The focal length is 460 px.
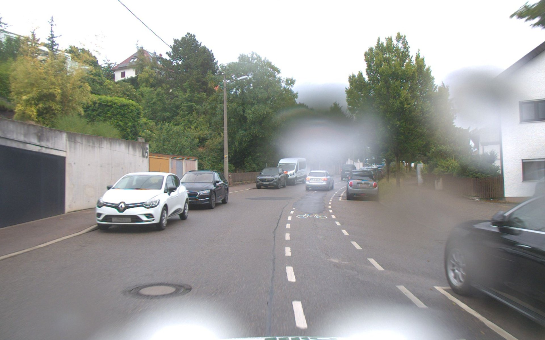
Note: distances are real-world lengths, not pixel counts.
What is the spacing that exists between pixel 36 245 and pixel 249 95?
3939 cm

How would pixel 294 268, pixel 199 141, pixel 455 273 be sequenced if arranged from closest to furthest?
1. pixel 455 273
2. pixel 294 268
3. pixel 199 141

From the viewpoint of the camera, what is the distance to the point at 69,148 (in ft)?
51.8

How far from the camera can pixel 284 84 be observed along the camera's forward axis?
48.2 meters

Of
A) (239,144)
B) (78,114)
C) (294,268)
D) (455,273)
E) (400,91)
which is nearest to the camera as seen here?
(455,273)

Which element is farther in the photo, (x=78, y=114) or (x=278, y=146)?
(x=278, y=146)

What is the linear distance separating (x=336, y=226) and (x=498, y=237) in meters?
8.50

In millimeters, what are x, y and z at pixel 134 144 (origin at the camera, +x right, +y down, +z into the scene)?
(-7197, -1107, 23157)

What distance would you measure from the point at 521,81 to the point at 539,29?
791 inches

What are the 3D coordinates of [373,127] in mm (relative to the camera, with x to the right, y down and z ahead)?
(5734, -2246, 27261)

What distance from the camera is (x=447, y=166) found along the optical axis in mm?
32626

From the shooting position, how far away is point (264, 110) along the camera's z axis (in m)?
45.8

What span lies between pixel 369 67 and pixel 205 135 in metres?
34.3

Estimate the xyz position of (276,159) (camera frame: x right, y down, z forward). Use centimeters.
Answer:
(-7, -79, 5053)

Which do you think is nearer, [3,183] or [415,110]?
[3,183]

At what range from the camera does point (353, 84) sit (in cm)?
2621

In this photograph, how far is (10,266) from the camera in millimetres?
7779

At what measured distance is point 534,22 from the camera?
485cm

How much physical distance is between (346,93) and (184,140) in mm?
28256

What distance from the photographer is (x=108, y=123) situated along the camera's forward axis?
74.3 ft

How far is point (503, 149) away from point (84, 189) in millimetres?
18796

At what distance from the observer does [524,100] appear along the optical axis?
21.9 metres
